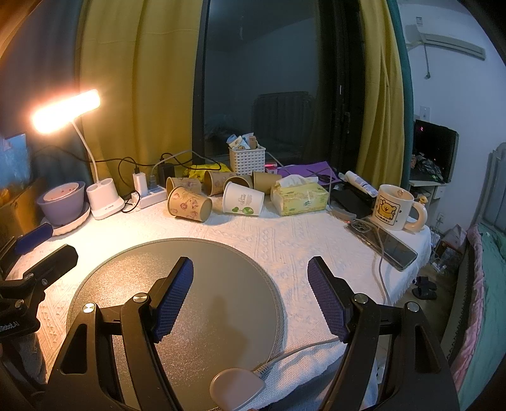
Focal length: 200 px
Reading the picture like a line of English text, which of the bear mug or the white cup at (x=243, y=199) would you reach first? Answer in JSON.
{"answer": "the white cup"}
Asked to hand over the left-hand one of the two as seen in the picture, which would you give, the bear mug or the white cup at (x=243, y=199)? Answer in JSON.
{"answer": "the white cup"}
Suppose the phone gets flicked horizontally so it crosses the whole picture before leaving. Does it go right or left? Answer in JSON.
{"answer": "left"}
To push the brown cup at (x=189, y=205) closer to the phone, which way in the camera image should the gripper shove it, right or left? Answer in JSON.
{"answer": "right"}
